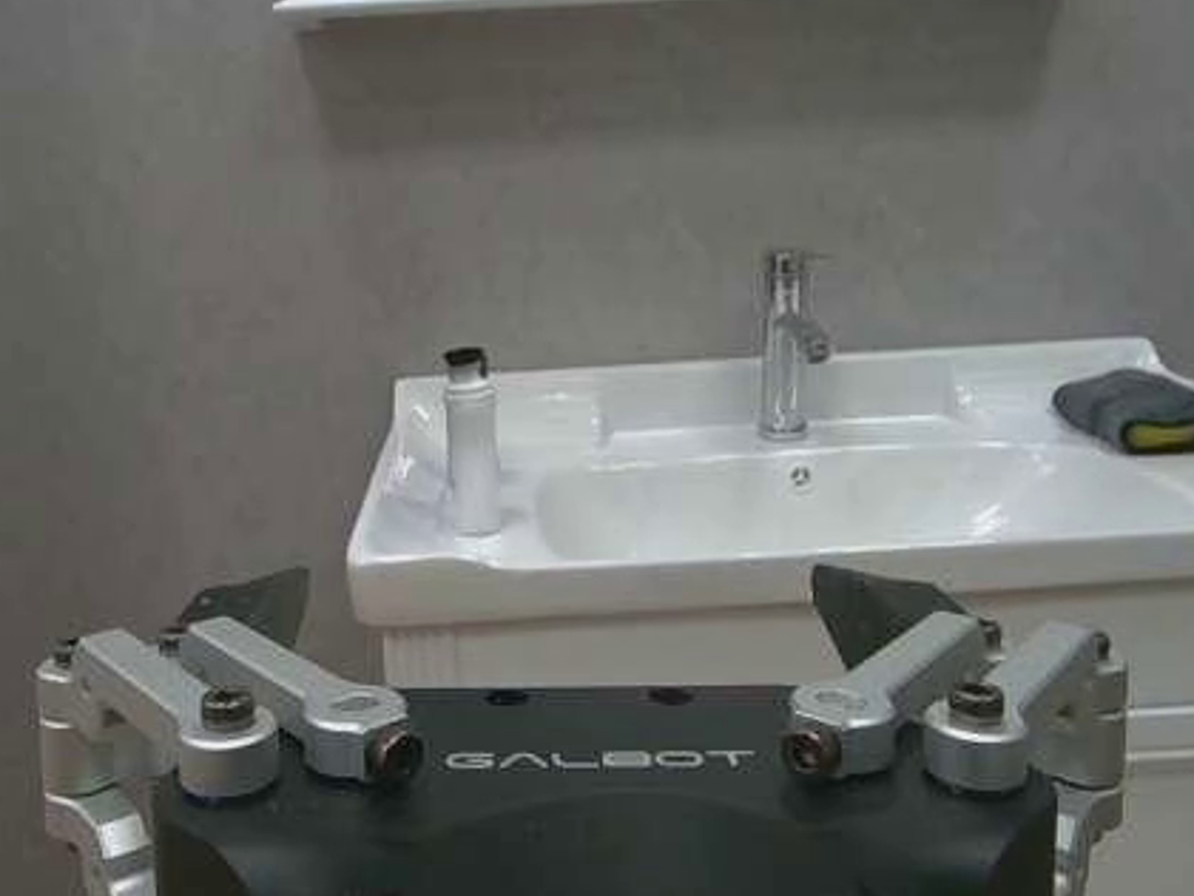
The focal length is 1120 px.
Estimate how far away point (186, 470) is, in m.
1.19
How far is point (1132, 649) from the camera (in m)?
0.75
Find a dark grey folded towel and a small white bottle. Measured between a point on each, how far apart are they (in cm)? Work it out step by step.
Dark grey folded towel: at (1135, 408), depth ≈ 101.3 cm
Small white bottle: at (476, 445), depth ≈ 87.9 cm
Gap across the image ≈ 59.8 cm
Depth gap = 101.3 − 87.9 = 13.4 cm
Total distance = √(gap across the image² + depth gap²) = √(59.8² + 13.4²) = 61.3 cm
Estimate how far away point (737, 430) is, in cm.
115.1
